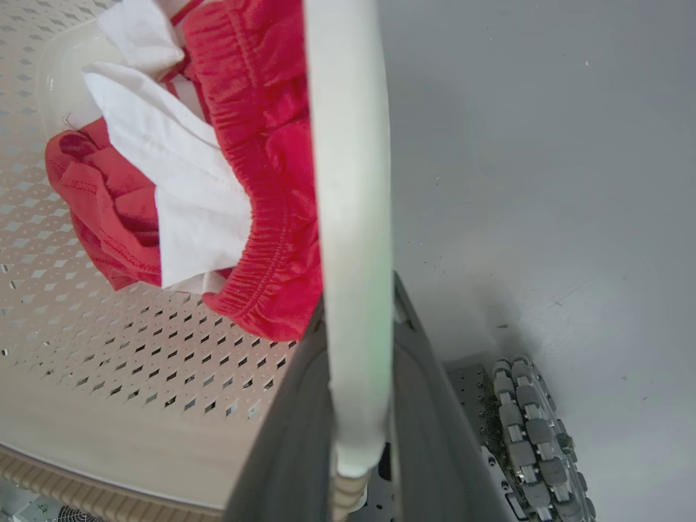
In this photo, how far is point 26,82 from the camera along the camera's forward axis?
0.243 meters

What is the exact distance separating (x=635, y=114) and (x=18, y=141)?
0.440 metres

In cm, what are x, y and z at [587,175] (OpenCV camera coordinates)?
(17.7, -6.4, 25.7)

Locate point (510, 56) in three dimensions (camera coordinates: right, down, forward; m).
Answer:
(0.118, -0.148, 0.252)

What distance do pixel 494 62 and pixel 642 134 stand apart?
0.395ft

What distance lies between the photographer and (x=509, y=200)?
280mm

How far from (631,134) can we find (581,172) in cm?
4.3

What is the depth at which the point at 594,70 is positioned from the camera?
243 mm

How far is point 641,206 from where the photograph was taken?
25.7 centimetres

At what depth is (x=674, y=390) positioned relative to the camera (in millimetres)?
301

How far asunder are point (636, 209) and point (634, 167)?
3.1 centimetres

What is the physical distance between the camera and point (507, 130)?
0.871 ft

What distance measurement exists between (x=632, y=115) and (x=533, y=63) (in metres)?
0.082

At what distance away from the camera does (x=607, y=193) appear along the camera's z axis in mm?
258

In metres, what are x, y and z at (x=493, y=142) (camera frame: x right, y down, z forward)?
(0.111, -0.091, 0.270)

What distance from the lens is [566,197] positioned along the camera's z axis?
266mm

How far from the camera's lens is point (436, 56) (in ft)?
0.887
